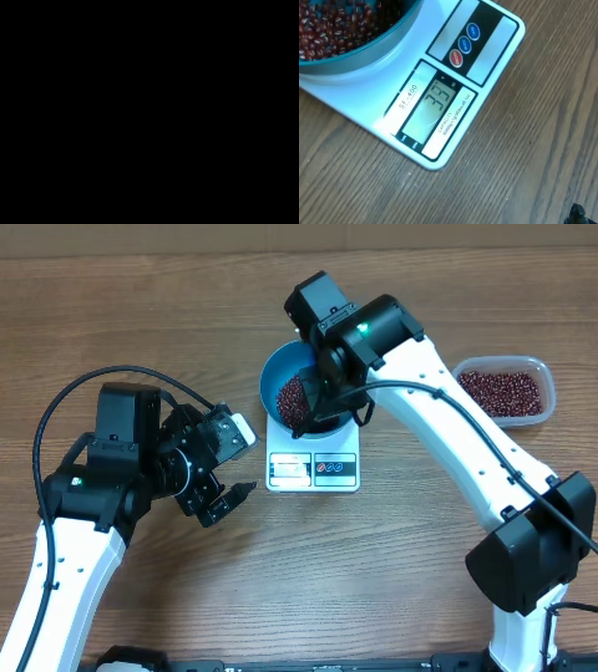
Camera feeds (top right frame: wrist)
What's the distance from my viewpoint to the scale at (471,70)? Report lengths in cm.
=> I'd estimate 28.6cm.
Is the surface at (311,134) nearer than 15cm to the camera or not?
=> Nope.
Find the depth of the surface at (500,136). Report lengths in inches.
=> That's 11.4in.
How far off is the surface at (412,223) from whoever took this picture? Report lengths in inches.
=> Estimated at 10.6in.
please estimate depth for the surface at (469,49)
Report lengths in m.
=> That's 0.289m.
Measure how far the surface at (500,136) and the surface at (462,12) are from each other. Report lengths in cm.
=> Roughly 11.1cm in a straight line.
